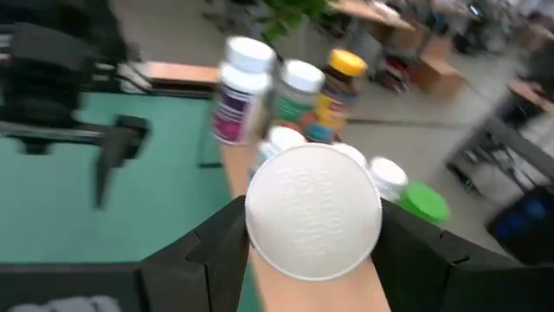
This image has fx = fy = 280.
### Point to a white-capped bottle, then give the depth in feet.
(x=313, y=212), 0.3 ft

